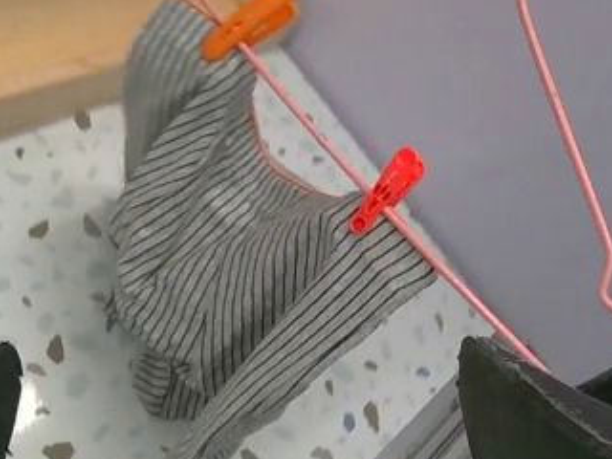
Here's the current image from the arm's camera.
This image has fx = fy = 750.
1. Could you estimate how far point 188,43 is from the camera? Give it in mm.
392 millimeters.
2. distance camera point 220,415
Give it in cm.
It's 38.4 centimeters away.
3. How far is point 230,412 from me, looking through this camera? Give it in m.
The depth is 0.381 meters.
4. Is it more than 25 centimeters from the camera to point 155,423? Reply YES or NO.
YES
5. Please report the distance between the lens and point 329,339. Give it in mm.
Roughly 361 millimeters from the viewpoint.
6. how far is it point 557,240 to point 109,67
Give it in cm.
Just about 43.2 centimeters.
